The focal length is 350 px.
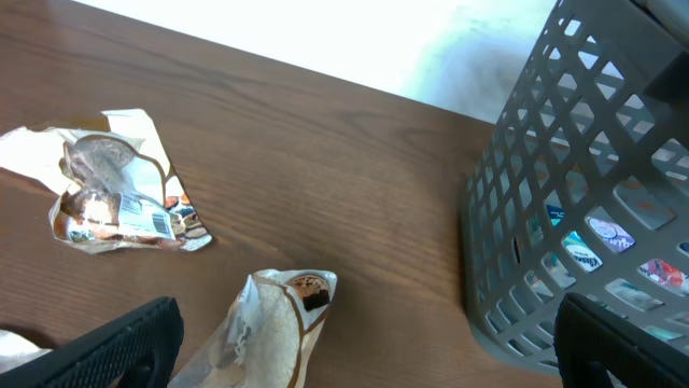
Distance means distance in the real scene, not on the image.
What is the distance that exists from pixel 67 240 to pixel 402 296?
287 mm

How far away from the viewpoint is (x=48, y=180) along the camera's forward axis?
321mm

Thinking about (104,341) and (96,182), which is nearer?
(104,341)

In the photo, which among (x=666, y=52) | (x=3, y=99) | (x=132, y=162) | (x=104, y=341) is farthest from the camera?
(x=3, y=99)

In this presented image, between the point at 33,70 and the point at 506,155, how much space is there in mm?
565

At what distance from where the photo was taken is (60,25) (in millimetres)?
511

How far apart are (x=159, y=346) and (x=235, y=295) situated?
232 millimetres

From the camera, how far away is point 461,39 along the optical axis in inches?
20.44

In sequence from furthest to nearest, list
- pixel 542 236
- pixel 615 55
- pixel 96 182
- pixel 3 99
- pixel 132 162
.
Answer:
1. pixel 3 99
2. pixel 132 162
3. pixel 96 182
4. pixel 542 236
5. pixel 615 55

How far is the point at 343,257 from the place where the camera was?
14.15 inches

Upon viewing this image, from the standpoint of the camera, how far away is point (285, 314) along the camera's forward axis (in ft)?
0.89

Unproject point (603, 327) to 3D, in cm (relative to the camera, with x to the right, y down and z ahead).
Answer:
(5.5, 2.8, 7.4)

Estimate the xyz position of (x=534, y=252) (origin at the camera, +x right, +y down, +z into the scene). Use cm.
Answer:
(12.5, 3.9, 23.2)

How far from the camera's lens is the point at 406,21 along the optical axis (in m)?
0.51

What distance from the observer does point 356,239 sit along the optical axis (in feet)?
1.24

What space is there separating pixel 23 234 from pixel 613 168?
43.6 cm

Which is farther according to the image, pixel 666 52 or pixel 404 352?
pixel 404 352

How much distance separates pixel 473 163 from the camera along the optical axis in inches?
20.20

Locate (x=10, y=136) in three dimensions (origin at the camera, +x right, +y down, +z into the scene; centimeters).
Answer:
(-30.7, -5.3, 31.6)

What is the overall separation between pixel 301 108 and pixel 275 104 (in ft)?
0.13

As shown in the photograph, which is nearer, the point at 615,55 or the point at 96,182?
the point at 615,55

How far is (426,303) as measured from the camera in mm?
345
